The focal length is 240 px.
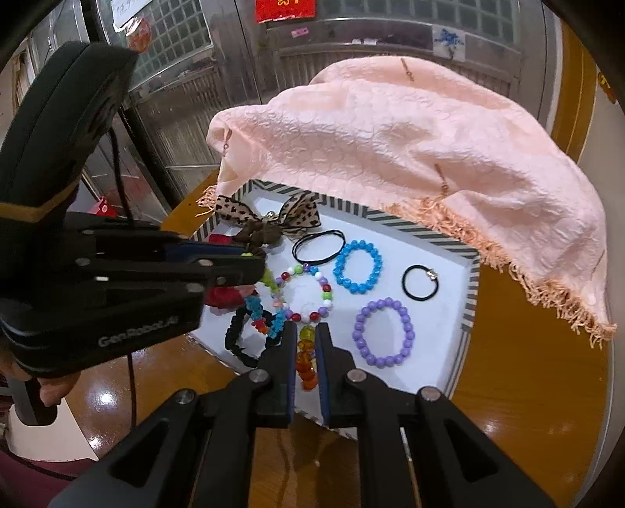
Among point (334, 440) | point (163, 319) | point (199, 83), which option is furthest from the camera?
point (199, 83)

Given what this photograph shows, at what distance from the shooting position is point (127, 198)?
152.6cm

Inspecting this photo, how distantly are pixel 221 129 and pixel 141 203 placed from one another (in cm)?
152.3

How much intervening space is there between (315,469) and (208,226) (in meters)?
0.311

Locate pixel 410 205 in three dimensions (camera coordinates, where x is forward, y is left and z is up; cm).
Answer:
(31.3, -15.6, 8.9)

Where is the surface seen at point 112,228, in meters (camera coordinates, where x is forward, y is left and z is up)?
(0.106, 0.110, 0.023)

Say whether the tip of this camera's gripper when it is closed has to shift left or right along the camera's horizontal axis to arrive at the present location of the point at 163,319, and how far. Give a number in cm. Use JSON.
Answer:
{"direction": "left", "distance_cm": 5.0}

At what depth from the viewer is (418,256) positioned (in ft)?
0.865

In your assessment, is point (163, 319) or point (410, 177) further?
point (410, 177)

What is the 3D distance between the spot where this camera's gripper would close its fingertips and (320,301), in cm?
12.4

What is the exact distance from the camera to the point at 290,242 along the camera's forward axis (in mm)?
302

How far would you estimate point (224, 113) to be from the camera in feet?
1.215

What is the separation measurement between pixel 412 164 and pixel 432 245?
0.127m

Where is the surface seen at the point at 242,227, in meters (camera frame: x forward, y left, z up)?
(0.331, 0.085, 0.057)

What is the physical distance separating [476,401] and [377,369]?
11.5cm

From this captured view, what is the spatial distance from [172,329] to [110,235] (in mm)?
74

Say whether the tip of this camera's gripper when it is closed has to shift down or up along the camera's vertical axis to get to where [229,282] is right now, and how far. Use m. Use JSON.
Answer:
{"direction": "up", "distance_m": 0.028}

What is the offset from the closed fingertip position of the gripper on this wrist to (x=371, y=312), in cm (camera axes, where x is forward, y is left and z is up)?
(10.6, -7.0, -1.0)

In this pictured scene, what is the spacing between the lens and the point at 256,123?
349mm

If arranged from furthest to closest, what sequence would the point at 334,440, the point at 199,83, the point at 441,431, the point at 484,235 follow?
the point at 199,83
the point at 484,235
the point at 334,440
the point at 441,431

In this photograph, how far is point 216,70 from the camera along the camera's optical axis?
0.541 metres

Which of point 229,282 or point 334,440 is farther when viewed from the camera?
point 334,440

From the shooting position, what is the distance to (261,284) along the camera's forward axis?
273 mm

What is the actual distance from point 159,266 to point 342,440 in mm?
199

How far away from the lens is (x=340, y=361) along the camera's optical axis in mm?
90

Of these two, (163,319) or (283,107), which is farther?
(283,107)

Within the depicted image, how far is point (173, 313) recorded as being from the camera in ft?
0.249
